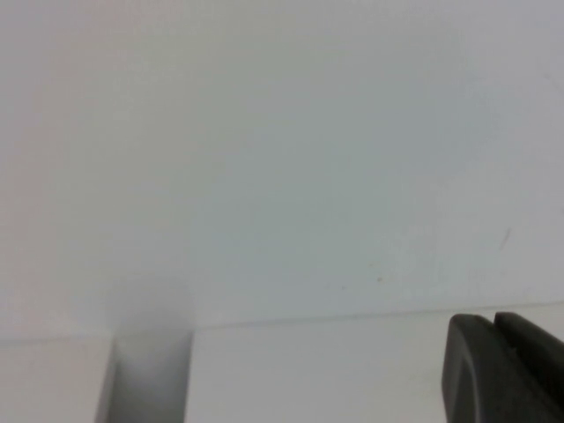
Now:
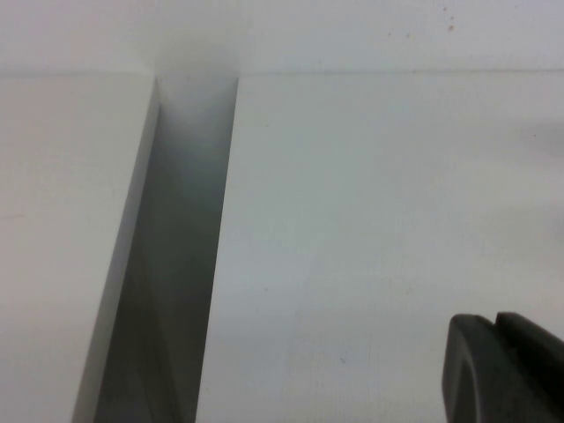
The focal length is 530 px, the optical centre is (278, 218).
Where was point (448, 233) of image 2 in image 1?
out of view
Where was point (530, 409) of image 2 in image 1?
on the gripper
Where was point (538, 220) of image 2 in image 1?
out of view
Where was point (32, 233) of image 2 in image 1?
out of view
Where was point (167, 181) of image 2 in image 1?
out of view
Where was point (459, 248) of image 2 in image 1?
out of view
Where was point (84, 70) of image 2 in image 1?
[44, 336]
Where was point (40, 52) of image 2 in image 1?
[4, 324]
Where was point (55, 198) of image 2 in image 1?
out of view
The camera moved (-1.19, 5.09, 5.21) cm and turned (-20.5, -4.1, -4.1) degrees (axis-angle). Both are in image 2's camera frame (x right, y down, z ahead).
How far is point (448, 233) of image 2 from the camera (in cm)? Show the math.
Match in image 1: out of view, so can't triangulate
Depth ~ 37.5 cm
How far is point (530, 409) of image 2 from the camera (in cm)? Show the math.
Match in image 1: it moves with the camera, so can't triangulate
Depth ~ 7.6 cm
